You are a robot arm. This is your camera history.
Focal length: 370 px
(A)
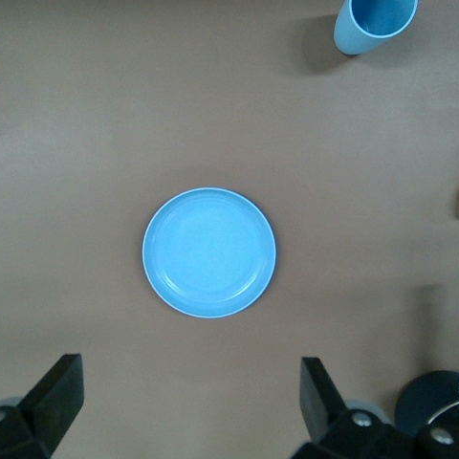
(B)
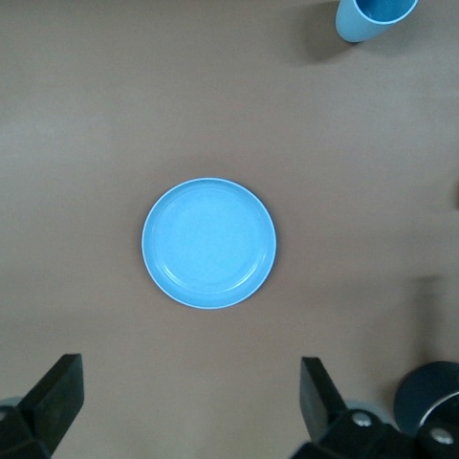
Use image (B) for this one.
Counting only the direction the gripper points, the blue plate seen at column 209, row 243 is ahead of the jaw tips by 398 millimetres.
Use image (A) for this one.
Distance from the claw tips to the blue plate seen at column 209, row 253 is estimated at 400 millimetres.
